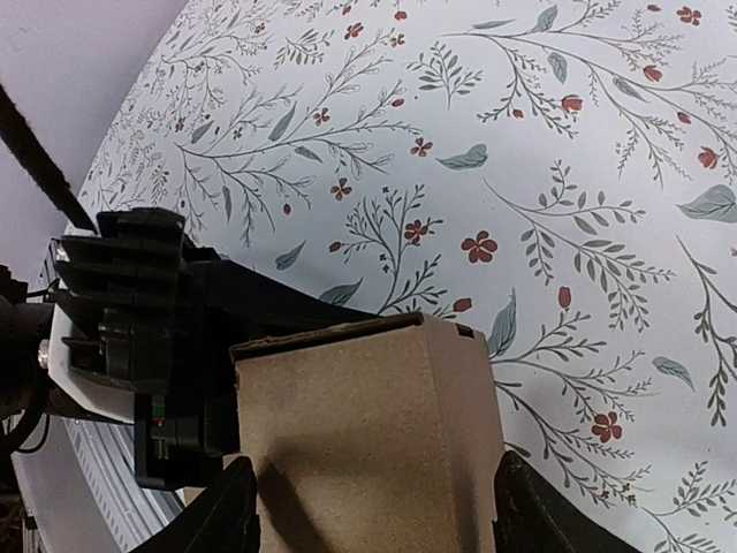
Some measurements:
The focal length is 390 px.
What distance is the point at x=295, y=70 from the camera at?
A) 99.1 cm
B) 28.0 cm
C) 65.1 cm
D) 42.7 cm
B)
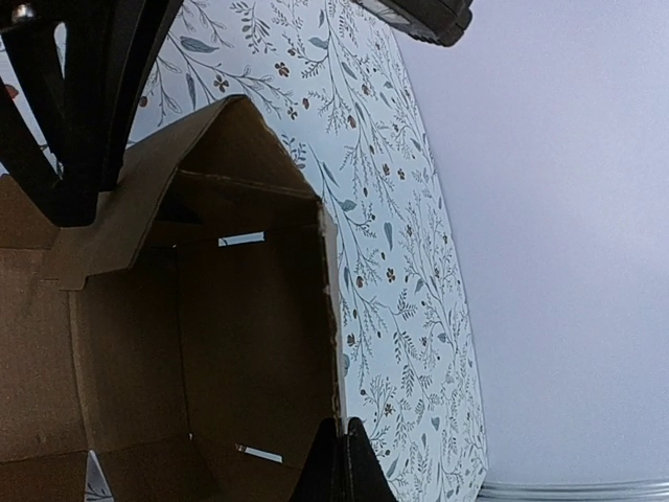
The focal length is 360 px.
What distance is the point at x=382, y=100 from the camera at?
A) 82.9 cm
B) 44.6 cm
B)
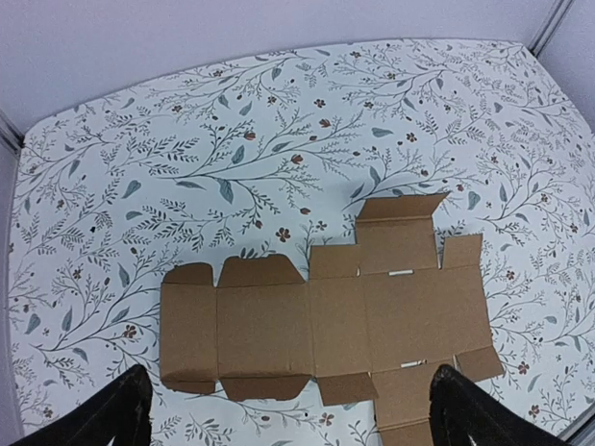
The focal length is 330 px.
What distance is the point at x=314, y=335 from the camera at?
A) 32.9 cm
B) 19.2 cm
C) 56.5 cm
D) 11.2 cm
A)
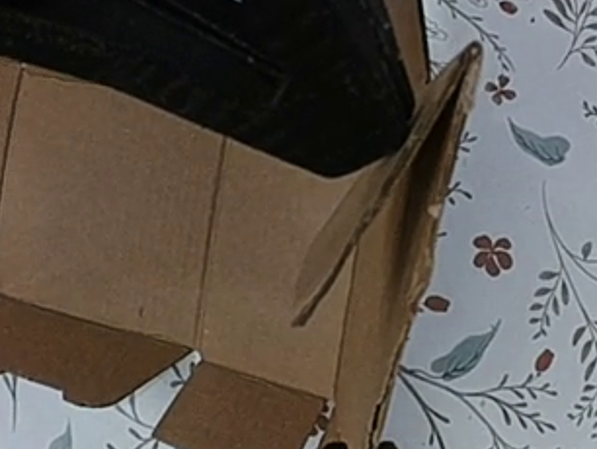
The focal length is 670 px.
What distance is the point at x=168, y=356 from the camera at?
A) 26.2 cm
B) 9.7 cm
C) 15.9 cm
A)
